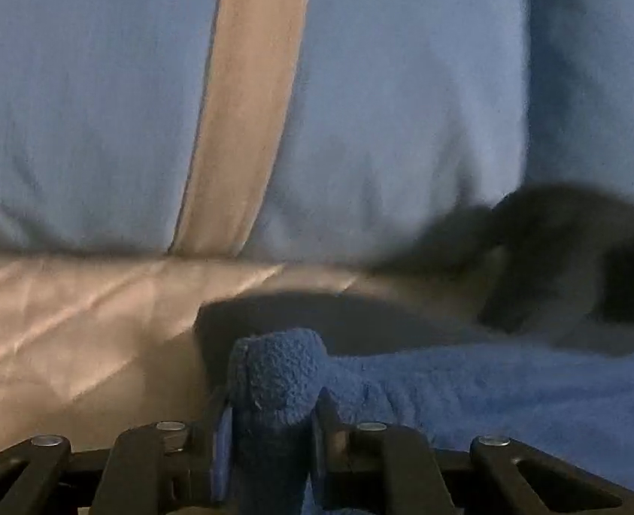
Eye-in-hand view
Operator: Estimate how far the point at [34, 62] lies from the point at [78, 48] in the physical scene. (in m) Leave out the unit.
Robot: 0.022
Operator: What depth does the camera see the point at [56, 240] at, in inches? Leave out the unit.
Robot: 11.1
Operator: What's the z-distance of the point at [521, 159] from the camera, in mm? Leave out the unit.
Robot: 368
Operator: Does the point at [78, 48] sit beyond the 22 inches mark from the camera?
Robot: no
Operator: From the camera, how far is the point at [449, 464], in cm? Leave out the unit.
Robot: 9.4
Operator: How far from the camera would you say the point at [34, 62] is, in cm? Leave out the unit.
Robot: 22.4
